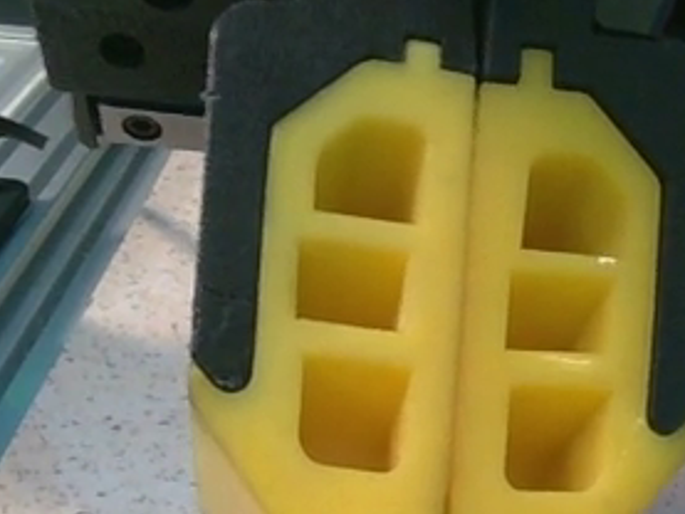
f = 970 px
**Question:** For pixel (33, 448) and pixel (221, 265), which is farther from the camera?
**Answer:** Pixel (33, 448)

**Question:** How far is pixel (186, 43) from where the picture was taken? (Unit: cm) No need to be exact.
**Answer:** 13 centimeters

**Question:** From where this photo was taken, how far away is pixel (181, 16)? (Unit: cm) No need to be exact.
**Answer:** 12 centimeters

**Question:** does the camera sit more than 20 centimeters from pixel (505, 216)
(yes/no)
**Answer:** No

